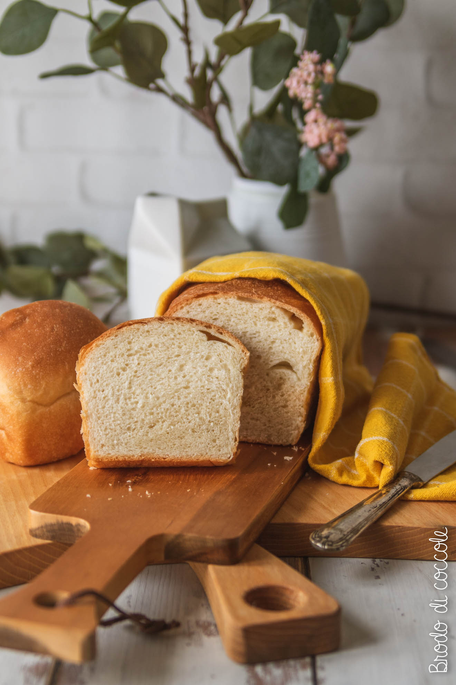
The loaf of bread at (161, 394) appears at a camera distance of 63.0cm.
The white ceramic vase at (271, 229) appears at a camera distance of 86.3cm.
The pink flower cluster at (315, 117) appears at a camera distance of 78.5cm.
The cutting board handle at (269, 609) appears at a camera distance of 53.9cm.
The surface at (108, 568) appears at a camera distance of 52.7cm.
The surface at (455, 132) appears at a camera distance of 97.7cm.
